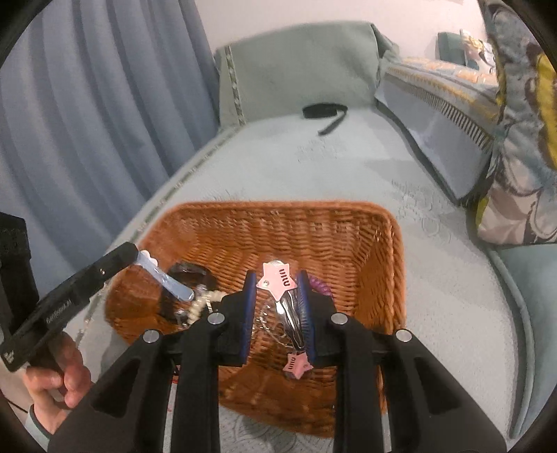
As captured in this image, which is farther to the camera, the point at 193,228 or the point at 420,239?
the point at 193,228

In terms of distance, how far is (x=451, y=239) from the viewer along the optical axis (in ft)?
0.723

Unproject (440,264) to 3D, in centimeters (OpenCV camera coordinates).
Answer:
(19.5, 4.6, 19.9)

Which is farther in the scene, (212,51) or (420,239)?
(212,51)

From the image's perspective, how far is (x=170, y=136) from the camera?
2.272 ft

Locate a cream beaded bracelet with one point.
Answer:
[203, 300]

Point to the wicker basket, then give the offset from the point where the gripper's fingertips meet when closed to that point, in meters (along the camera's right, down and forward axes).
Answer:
(390,278), offset (0.079, 0.001, 0.005)

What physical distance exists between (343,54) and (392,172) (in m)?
0.714

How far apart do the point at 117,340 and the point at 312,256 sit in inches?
11.53

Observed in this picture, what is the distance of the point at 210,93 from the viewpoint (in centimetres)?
94.2

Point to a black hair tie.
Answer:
[189, 273]

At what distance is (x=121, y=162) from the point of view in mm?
513

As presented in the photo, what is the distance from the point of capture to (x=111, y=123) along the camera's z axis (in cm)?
47.7

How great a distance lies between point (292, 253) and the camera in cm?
24.0

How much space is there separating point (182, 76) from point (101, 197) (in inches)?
25.67

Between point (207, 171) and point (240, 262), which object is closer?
point (240, 262)

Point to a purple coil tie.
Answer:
(321,284)

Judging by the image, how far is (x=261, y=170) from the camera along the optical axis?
456 mm

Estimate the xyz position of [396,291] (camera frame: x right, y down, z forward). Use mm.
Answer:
(81, 44, 126)

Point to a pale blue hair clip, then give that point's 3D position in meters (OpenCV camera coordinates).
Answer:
(166,278), at (-0.106, 0.050, 0.180)

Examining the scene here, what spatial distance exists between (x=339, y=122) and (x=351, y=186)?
15.87 inches

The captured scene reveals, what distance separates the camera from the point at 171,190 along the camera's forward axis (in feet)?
1.727
